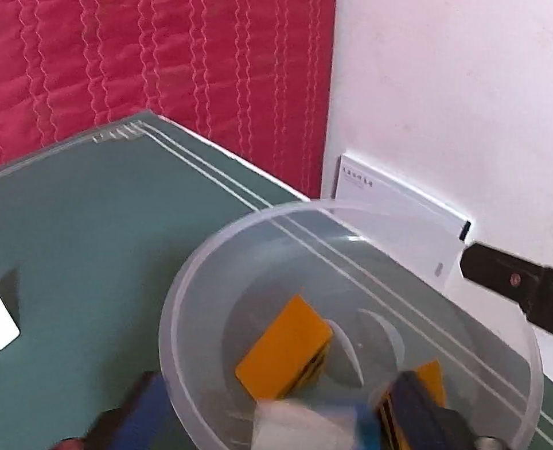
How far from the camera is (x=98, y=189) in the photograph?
35.5 centimetres

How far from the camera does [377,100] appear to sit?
83.0cm

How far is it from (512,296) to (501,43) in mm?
673

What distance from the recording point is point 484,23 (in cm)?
54.6

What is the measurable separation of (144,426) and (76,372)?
0.14m

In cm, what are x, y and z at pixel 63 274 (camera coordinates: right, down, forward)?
(-17.3, 3.3, 24.8)

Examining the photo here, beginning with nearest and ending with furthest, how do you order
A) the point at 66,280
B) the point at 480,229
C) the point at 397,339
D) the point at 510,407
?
the point at 510,407
the point at 397,339
the point at 66,280
the point at 480,229

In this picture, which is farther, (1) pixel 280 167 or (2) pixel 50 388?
(1) pixel 280 167

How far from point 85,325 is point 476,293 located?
27.9 centimetres

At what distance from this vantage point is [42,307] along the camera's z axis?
21.8 centimetres

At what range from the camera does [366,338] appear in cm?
21.0

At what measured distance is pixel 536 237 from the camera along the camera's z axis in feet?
2.02

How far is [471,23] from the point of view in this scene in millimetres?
569

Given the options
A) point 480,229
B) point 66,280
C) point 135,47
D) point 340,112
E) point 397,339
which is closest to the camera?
point 397,339

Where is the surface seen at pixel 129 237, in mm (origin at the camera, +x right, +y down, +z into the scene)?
(-126, 8, 287)

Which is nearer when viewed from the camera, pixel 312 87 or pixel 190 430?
pixel 190 430

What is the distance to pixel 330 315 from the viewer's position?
0.742 feet

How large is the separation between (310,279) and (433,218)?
66.3 cm

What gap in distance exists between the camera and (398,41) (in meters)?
0.72

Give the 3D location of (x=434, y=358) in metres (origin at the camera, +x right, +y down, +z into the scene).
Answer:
(0.103, 0.083, 0.201)

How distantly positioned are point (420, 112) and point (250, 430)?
0.78 metres

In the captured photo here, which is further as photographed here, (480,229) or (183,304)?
(480,229)

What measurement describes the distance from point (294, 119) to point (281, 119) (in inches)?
1.75
